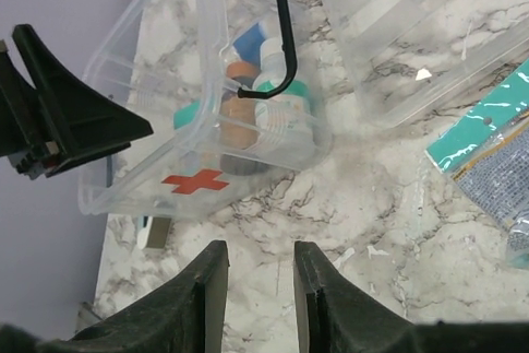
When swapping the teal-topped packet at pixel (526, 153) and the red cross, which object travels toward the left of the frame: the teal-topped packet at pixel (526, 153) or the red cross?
The teal-topped packet
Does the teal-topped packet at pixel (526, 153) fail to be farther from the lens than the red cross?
Yes
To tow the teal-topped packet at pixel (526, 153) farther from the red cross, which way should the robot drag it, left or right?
Right
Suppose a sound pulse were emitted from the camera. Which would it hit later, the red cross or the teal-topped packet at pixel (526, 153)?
The red cross
